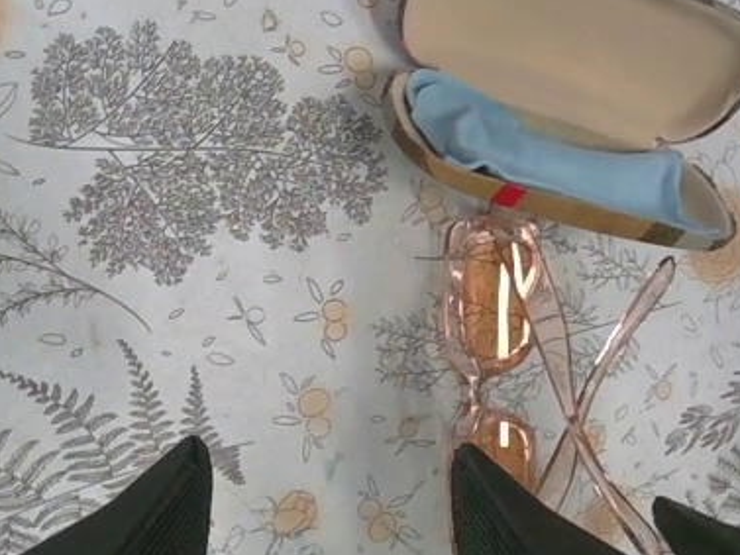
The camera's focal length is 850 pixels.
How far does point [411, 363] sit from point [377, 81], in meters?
around 0.112 meters

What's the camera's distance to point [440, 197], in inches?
around 13.6 inches

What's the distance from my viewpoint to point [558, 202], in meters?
around 0.309 meters

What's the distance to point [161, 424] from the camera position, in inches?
around 11.9 inches

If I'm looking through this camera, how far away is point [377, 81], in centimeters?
around 33.3 centimeters

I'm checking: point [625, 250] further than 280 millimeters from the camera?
yes

